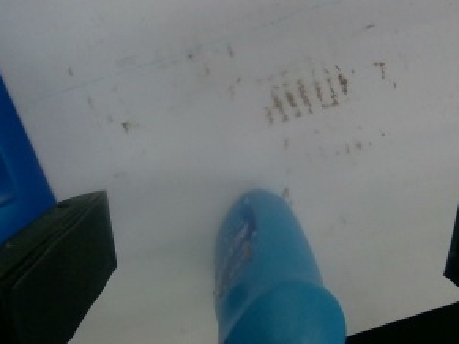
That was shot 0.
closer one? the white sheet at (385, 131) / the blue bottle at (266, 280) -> The blue bottle.
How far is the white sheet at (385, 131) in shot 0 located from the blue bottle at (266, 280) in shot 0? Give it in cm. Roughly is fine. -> 19 cm.
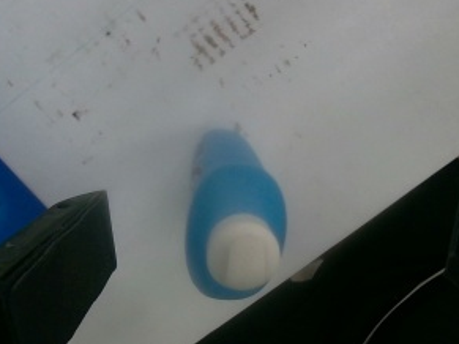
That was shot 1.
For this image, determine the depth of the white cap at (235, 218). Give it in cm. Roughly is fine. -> 16 cm.
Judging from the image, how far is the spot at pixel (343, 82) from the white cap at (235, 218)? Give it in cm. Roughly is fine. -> 22 cm.
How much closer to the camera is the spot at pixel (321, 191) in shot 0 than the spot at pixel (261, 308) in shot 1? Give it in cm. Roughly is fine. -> 20 cm.
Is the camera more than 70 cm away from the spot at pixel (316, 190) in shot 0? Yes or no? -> No.
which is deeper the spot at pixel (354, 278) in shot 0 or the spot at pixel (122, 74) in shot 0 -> The spot at pixel (354, 278) in shot 0.
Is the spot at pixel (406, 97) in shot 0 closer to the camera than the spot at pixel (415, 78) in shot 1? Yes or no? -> Yes.
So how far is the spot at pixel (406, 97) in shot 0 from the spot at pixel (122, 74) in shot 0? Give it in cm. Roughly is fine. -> 23 cm.
